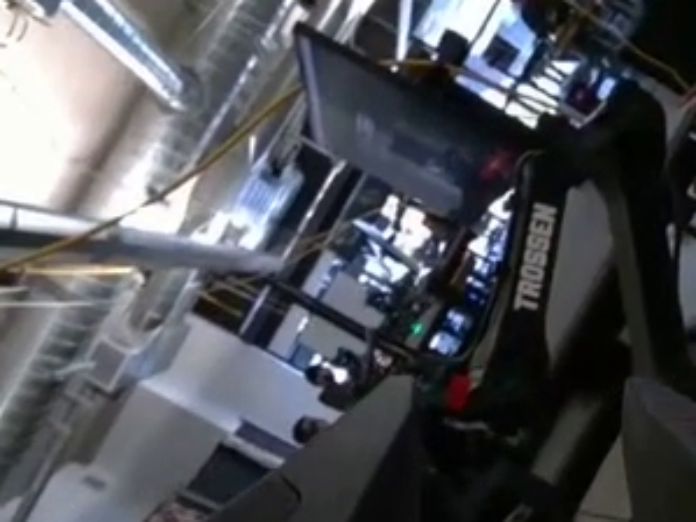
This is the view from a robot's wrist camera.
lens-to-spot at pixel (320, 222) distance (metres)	4.99
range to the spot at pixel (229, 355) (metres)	5.16
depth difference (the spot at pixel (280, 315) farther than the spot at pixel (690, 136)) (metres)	4.07
